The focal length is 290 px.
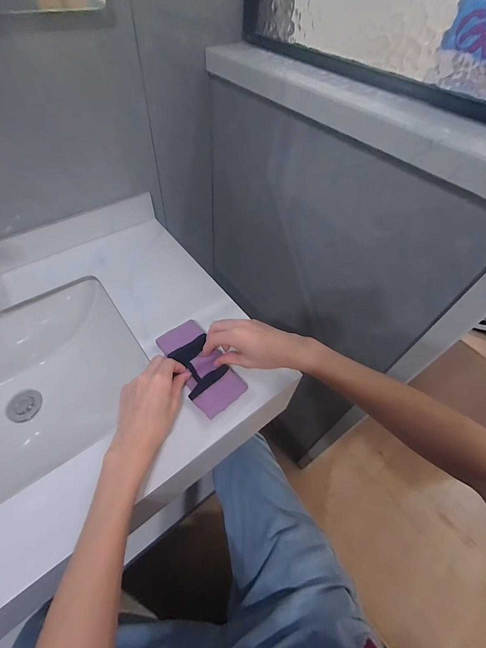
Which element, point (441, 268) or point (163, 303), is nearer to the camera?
point (441, 268)

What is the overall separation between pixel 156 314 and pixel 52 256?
0.26 metres

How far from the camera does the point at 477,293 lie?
36.5 cm

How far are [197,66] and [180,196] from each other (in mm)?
252

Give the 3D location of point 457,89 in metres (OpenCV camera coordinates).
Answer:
(0.265, -0.293, 0.357)

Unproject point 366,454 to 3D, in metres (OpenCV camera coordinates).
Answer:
(0.467, 0.492, 1.182)

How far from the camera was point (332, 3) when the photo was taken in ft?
1.28

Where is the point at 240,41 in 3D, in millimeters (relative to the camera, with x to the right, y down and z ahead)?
(-7, -523, 507)

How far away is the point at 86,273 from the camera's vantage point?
1.805 feet

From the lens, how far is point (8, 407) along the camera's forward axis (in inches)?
21.36

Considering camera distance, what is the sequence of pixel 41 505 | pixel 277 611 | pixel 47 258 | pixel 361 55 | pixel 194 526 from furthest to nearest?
pixel 194 526 → pixel 47 258 → pixel 277 611 → pixel 361 55 → pixel 41 505

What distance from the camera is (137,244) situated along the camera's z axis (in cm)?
60.2

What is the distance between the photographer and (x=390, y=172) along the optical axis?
1.260 feet

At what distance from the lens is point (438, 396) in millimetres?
961

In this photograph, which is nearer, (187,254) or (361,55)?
(361,55)

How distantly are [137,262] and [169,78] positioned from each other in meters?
0.34

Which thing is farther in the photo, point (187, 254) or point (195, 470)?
point (187, 254)

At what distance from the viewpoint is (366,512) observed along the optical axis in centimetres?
111.0

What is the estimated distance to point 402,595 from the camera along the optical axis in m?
1.00

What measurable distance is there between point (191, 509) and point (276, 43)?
98.7cm

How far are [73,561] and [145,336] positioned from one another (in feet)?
0.93

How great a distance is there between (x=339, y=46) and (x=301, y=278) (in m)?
0.38

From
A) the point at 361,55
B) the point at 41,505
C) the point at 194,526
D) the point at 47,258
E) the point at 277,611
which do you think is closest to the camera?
the point at 41,505
